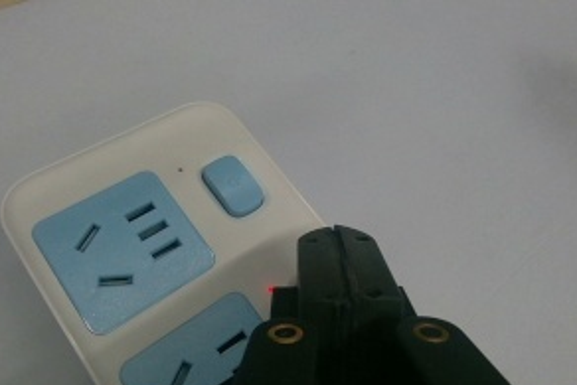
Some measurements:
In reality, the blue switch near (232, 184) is 0.5 in wide.
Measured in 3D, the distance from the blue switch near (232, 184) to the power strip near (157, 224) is 0.9 in.
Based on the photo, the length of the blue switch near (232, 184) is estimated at 0.7 in.
